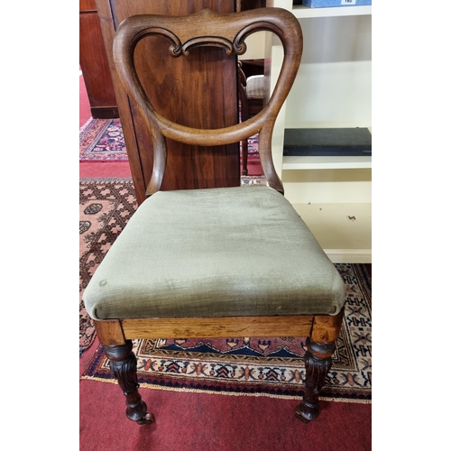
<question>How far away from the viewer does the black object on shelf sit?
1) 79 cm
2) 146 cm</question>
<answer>2</answer>
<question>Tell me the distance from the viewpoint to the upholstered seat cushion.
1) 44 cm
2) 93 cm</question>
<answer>2</answer>
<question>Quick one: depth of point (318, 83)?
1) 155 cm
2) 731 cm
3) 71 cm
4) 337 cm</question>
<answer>1</answer>
